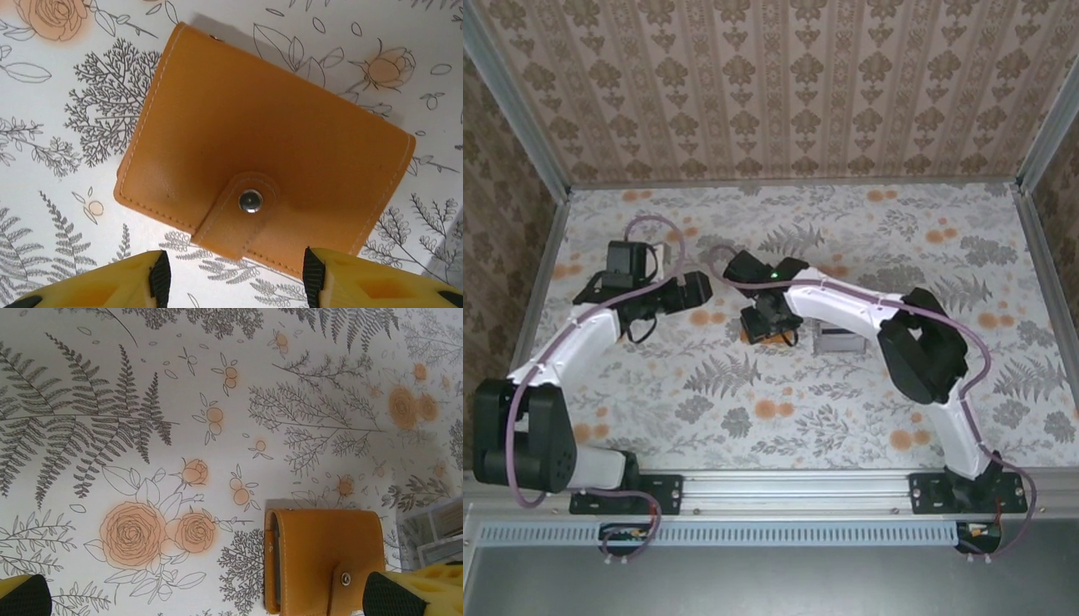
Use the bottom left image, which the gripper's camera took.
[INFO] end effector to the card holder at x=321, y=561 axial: 0.109 meters
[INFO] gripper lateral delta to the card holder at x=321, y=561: 0.085 meters right
